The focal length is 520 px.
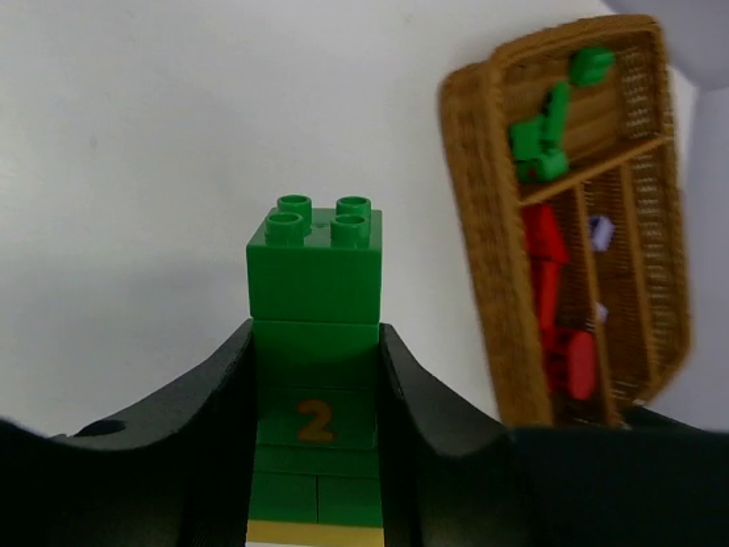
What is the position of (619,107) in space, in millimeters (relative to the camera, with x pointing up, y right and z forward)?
(180, 275, 564)

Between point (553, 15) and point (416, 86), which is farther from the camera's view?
point (553, 15)

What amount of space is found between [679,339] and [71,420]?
63.3cm

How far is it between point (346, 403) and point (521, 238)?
0.319 meters

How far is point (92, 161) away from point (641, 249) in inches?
22.74

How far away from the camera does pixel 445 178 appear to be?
1.459ft

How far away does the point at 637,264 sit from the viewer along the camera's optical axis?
543 mm

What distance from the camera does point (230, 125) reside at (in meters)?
0.325

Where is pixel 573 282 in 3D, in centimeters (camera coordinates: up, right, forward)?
(-0.8, 20.0, 50.2)

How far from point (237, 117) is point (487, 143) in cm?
19.1

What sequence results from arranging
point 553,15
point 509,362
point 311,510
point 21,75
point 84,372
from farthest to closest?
point 553,15
point 509,362
point 84,372
point 21,75
point 311,510

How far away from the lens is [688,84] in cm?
70.6

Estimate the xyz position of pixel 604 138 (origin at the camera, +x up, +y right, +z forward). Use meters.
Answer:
(0.146, 0.259, 0.564)

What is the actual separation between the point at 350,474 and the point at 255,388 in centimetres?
3.8

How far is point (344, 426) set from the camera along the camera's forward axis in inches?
5.35

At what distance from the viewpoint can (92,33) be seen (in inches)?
10.75

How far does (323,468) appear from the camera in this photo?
14.0 cm

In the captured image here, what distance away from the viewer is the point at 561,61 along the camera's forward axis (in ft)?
1.665

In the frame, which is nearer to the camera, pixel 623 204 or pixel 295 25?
pixel 295 25

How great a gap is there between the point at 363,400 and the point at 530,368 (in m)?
0.349

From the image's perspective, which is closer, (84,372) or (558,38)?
(84,372)

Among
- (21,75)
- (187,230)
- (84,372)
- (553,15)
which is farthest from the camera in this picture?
(553,15)

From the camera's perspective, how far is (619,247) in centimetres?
54.7
